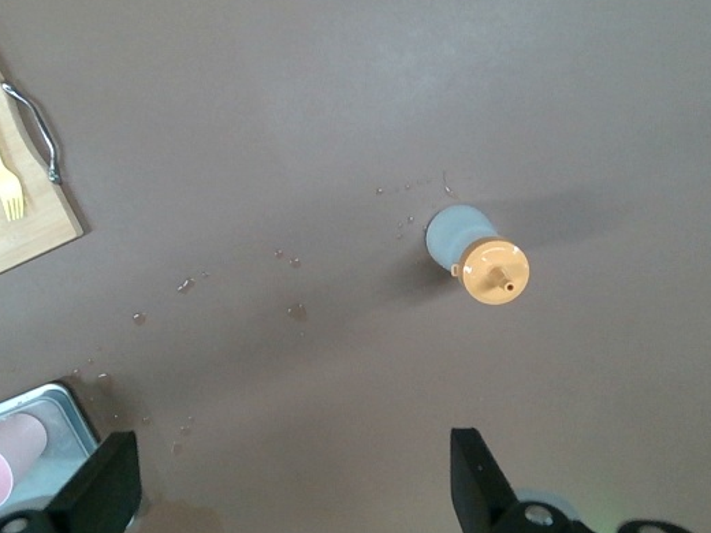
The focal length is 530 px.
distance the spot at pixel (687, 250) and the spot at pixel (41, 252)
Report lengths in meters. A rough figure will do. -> about 0.71 meters
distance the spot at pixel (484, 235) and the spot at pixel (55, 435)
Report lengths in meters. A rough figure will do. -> about 0.52 meters
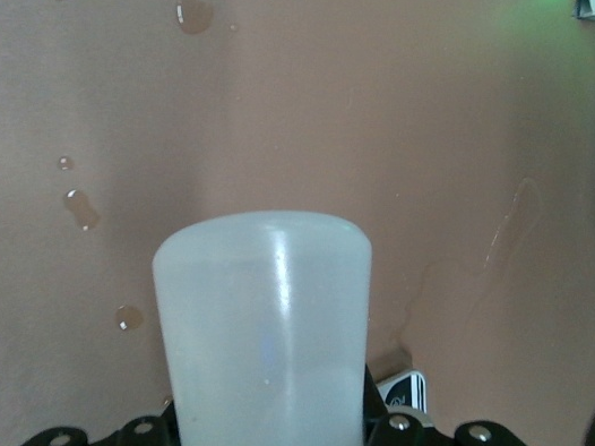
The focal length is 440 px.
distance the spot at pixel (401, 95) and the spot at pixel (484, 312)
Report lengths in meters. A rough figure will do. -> about 0.25 meters
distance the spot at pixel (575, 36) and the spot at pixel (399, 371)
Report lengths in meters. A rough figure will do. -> about 0.42 meters
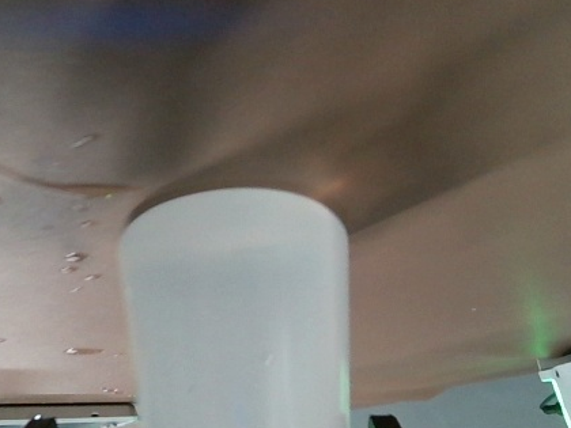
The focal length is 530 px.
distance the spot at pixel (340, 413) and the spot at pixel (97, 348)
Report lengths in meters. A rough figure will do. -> about 0.22 meters
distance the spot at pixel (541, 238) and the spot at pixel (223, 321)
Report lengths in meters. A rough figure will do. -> about 0.13 meters
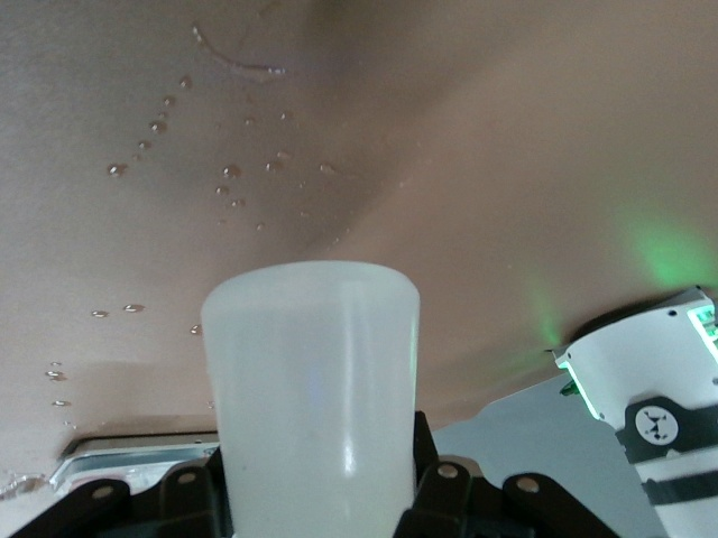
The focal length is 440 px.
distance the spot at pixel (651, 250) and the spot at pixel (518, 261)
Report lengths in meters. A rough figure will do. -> about 0.13 meters
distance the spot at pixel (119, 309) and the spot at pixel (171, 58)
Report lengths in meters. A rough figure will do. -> about 0.18 meters
